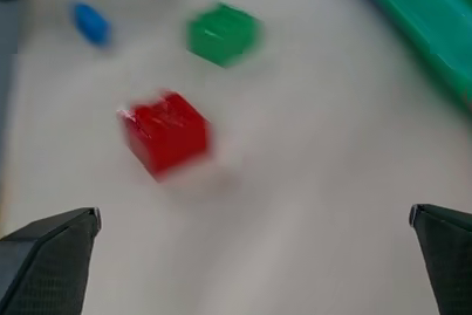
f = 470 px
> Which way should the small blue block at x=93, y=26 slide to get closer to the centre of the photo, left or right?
Right
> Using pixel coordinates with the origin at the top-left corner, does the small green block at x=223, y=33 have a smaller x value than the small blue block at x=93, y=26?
No
